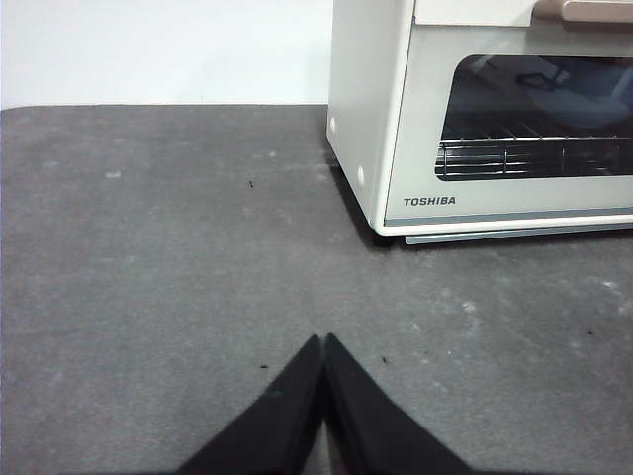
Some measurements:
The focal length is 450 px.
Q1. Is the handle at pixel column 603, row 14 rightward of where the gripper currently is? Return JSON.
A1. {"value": true}

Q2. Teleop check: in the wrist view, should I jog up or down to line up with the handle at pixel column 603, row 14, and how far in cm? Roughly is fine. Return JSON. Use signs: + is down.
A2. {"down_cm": -10}

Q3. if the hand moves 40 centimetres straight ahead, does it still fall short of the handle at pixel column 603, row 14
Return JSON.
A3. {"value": false}

